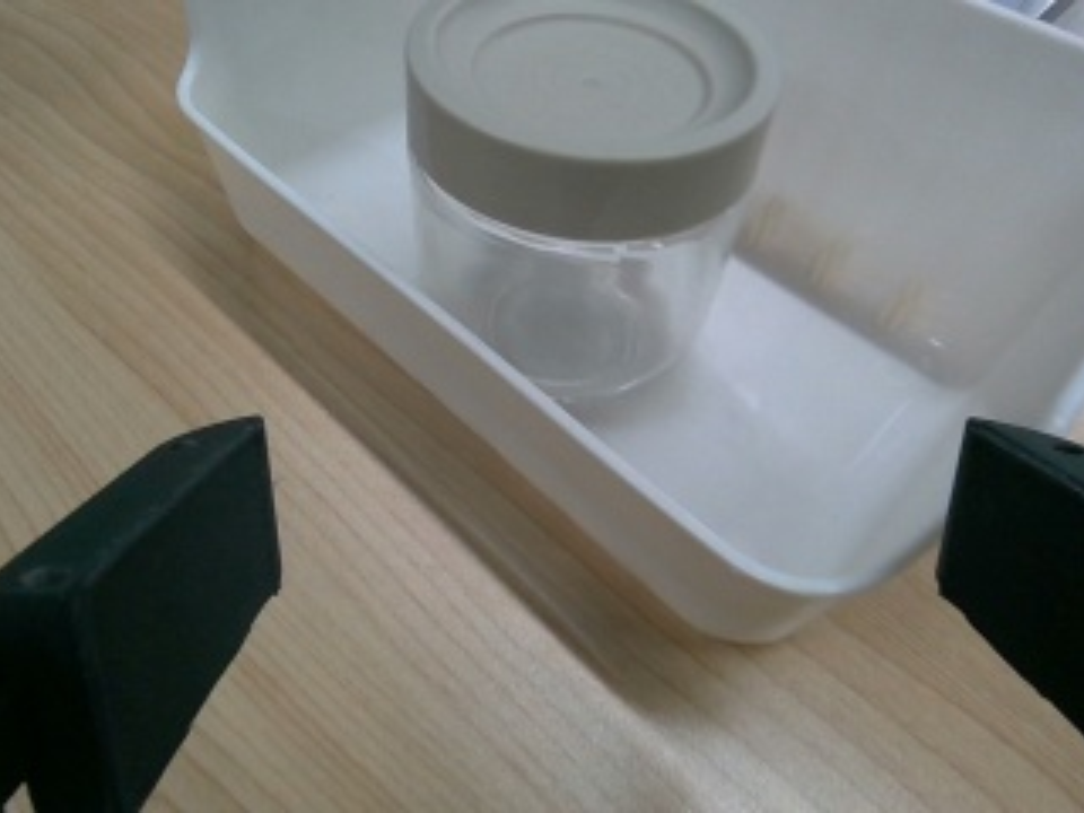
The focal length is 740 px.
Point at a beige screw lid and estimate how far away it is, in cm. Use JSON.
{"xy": [587, 103], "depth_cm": 15.2}
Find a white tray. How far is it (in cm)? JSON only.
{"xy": [1004, 174], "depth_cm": 19.0}
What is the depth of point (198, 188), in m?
0.26
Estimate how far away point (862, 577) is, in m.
0.13
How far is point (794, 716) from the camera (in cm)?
16.3
